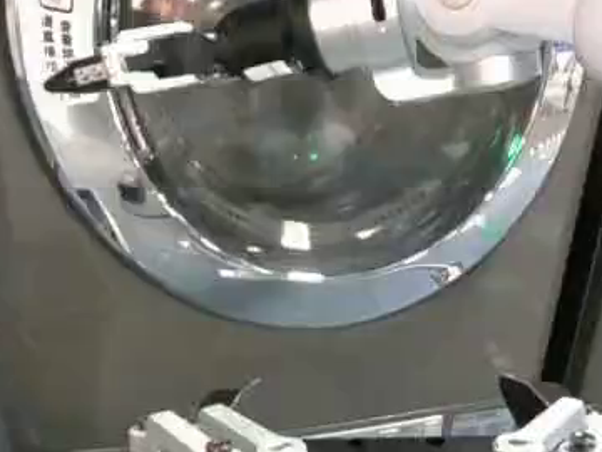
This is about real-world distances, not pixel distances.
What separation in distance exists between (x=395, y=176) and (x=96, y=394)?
0.392 m

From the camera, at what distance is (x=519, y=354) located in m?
0.721

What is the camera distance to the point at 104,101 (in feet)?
1.607

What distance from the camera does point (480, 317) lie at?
27.04 inches

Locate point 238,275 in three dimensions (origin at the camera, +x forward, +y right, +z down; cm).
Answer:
(56.2, -6.1, 5.0)

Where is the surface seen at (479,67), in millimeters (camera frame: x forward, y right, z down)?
(335, 110, -97)

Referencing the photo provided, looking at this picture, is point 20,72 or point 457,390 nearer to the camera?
point 20,72

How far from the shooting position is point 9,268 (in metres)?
0.537

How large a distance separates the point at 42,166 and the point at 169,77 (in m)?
0.202

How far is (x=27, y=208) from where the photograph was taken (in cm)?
52.2

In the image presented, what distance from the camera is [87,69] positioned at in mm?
375

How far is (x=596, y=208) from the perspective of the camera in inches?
27.19

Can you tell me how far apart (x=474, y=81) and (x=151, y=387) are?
1.491 ft

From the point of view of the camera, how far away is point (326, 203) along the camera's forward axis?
0.602 m

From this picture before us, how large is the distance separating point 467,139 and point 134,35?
1.253 feet

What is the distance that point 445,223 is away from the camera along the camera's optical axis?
0.618 m

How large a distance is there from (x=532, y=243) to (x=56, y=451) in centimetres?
60.0

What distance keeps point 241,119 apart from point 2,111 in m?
0.199

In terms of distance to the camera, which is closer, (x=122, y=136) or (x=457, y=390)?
(x=122, y=136)

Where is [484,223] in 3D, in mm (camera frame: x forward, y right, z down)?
(621, 212, -3)
